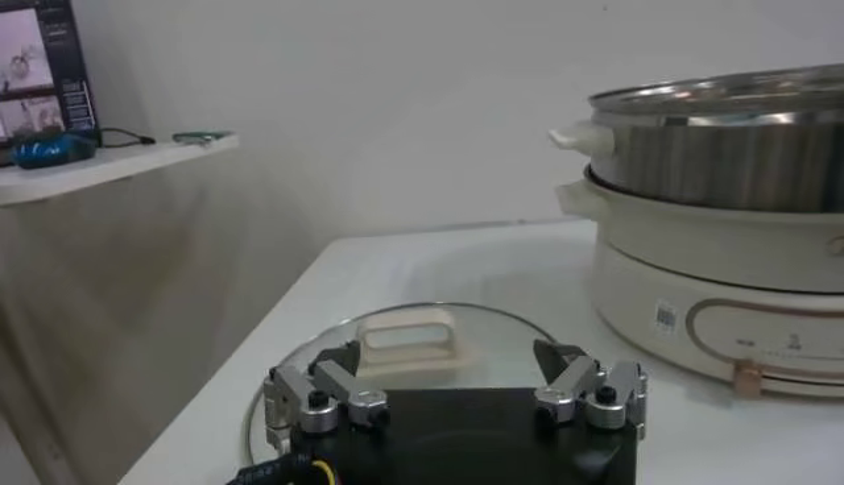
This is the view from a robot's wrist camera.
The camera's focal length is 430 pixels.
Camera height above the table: 24.7 cm
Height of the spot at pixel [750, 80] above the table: 21.3 cm
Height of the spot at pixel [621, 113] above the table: 20.8 cm
